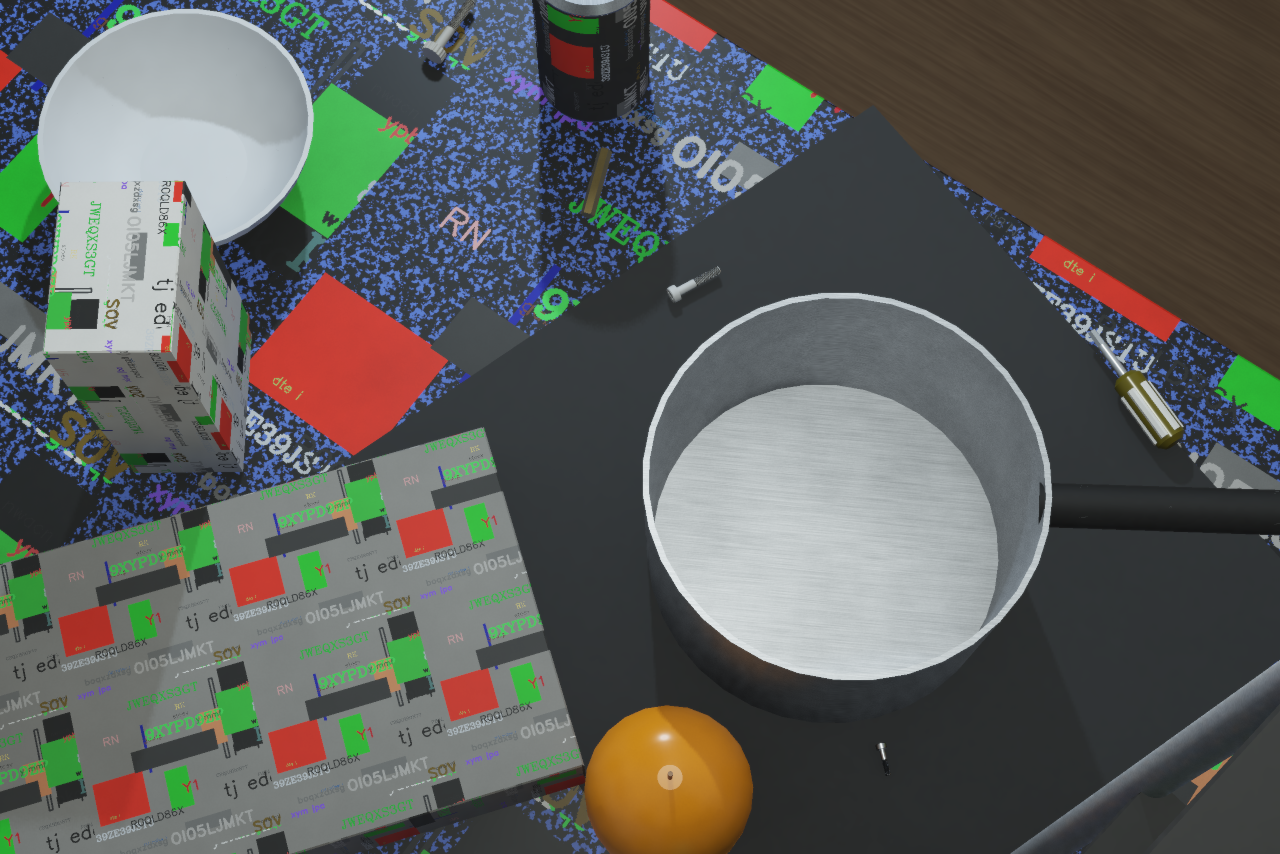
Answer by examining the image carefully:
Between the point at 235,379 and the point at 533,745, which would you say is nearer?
the point at 533,745

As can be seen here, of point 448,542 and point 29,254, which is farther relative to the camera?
point 29,254

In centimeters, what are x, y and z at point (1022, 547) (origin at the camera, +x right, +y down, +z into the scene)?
(19.4, 6.1, 95.0)

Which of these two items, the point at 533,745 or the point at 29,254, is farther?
the point at 29,254

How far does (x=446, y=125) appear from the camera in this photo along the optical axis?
3.658ft

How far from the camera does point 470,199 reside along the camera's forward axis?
43.22 inches

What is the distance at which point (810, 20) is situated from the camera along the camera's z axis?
197.0 cm

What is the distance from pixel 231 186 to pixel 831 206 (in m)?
0.35

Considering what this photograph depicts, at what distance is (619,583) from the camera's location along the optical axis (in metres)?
1.01

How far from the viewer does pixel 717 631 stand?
35.01 inches

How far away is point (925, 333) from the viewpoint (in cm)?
96.1

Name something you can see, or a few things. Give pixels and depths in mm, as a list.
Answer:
- pot [863,505]: 1027 mm
- bolt [691,284]: 1069 mm

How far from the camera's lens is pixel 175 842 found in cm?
91.6

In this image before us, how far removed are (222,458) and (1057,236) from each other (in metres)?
1.10

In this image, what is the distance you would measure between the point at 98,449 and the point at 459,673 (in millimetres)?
257

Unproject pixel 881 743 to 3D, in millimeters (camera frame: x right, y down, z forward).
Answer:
(126, 165, 979)

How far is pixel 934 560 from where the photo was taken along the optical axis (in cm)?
101.6

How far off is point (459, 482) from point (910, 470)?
0.25 meters
